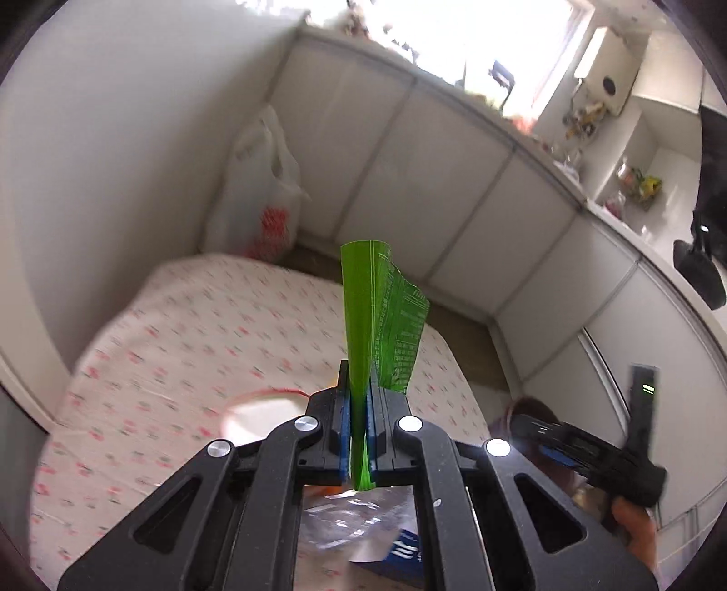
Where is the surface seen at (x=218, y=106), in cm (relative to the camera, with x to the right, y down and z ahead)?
(-31.7, -44.0, 46.1)

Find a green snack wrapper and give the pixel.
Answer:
[380,318]

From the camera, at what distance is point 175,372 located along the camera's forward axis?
268mm

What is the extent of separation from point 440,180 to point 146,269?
34.67 inches

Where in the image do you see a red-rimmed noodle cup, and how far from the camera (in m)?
(263, 409), 0.217 m

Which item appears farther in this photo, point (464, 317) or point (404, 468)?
point (464, 317)

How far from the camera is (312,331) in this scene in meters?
0.417

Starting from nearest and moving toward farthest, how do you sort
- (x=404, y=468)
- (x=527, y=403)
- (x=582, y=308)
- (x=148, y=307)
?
1. (x=404, y=468)
2. (x=148, y=307)
3. (x=527, y=403)
4. (x=582, y=308)

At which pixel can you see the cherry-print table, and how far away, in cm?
(181, 327), 31.4 cm

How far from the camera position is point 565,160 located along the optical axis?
101.1 cm

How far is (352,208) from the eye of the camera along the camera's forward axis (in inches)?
36.14

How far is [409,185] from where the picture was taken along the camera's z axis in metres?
0.856

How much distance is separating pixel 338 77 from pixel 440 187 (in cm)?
49.0

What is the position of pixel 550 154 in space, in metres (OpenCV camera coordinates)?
(1.005, -0.767, 1.063)

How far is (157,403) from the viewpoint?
0.756 ft

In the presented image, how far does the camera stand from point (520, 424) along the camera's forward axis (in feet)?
0.684

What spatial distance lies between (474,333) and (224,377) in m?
1.088

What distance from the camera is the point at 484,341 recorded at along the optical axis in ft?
3.764

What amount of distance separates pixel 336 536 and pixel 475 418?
12.36 inches
